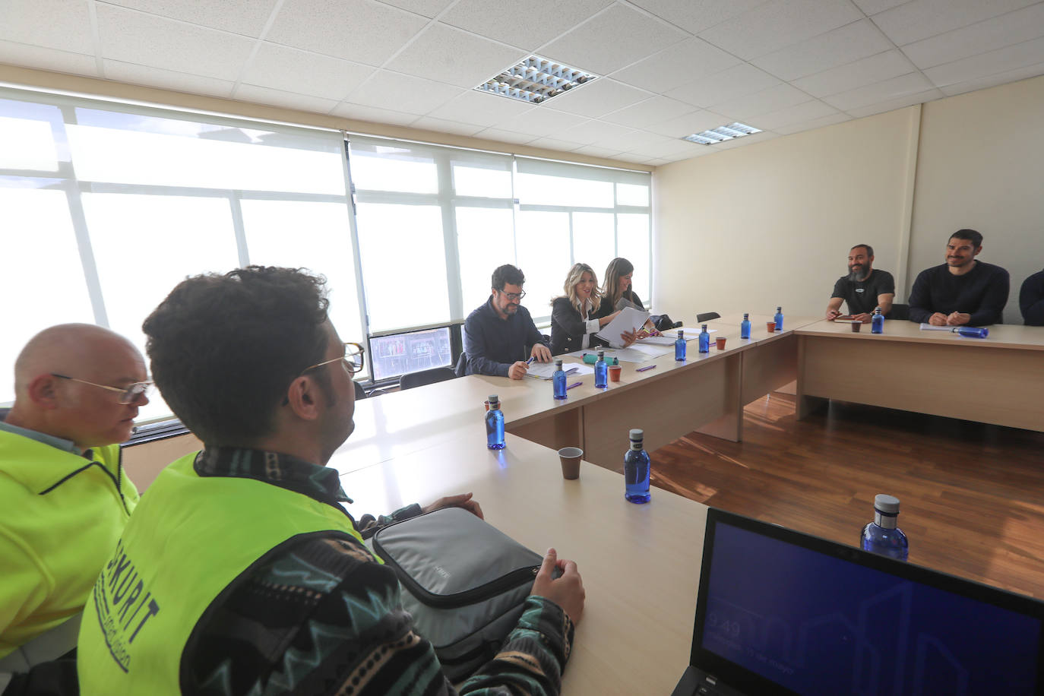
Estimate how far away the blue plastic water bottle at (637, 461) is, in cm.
123.2
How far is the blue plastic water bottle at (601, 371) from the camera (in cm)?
234.0
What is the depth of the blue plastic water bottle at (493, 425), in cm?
166.6
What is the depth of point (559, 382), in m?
2.141
